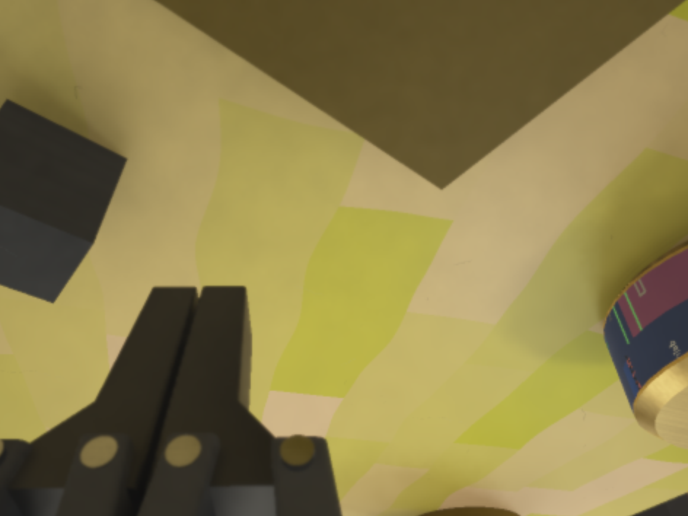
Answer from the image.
Query: Could you tell me how far apart the cube @ column 25, row 204 and the point at column 175, row 184 really are?
A. 0.076 m B. 0.036 m
Result: B
Query: Can you tell me which is farther away, the point at column 242, row 37 or the point at column 569, row 398?
A. the point at column 569, row 398 B. the point at column 242, row 37
Result: A
Query: Compute the depth of the cube @ column 25, row 204 in camera coordinates.
A. 0.063 m B. 0.101 m
Result: B
Query: Estimate the distance between the camera and the point at column 443, row 298.
A. 0.811 m B. 0.168 m C. 0.369 m D. 1.784 m
Result: B
Query: The point at column 491, row 32 is how far from the camera?
A. 0.022 m B. 0.201 m C. 0.096 m D. 0.046 m
Result: C
